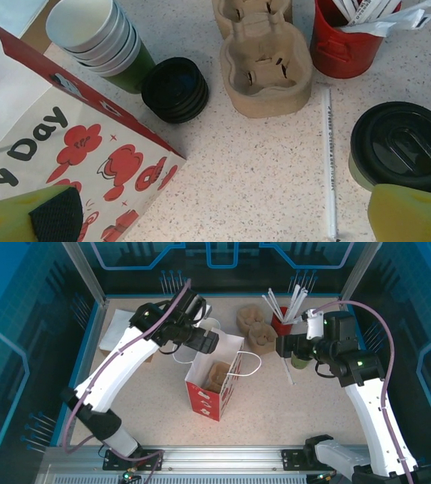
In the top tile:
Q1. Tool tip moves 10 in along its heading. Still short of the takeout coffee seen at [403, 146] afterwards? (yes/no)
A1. No.

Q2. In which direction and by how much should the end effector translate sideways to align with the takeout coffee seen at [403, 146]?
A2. Around 16.3 cm right.

